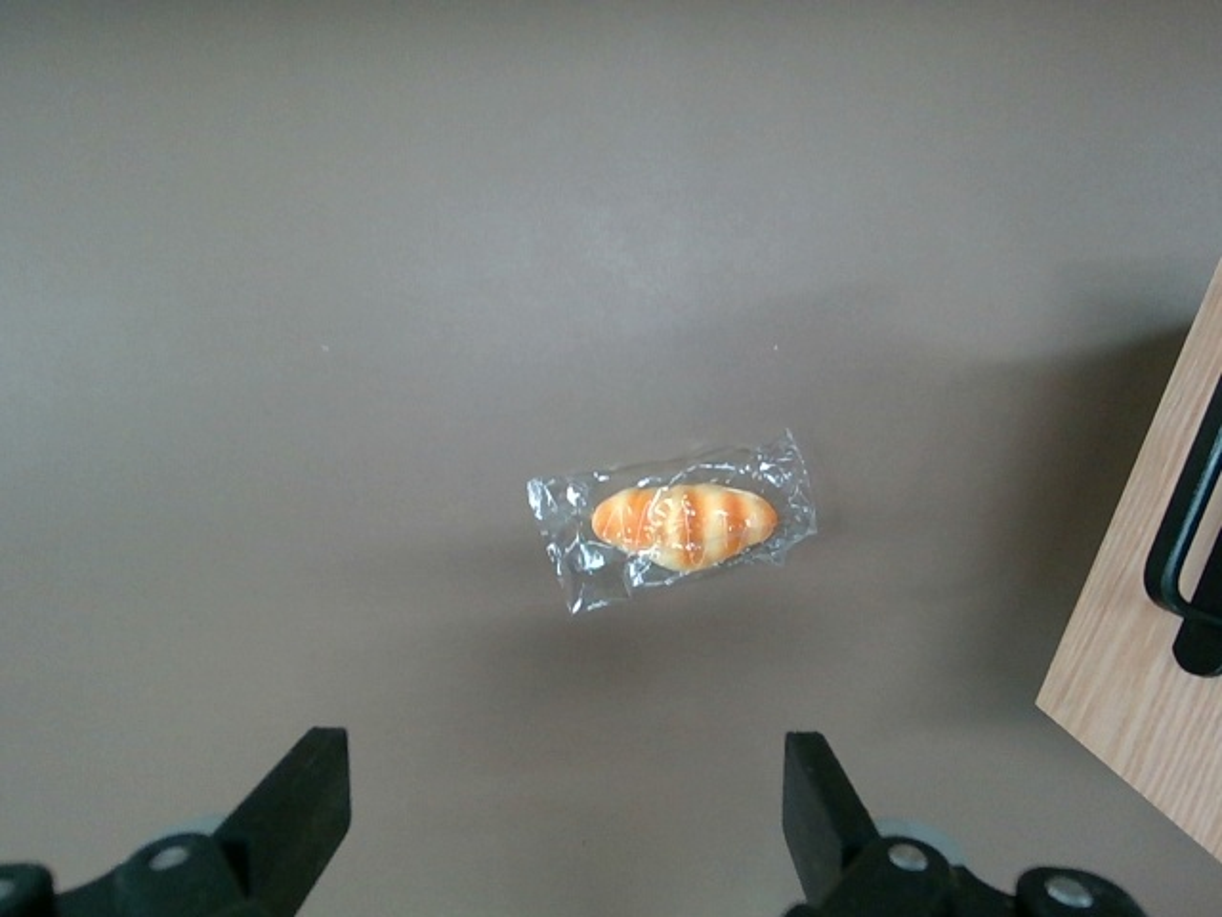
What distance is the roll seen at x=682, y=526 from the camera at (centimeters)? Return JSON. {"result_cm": 51.8}
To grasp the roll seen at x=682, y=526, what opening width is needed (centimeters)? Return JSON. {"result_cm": 6.1}
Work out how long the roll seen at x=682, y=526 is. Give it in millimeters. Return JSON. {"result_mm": 131}
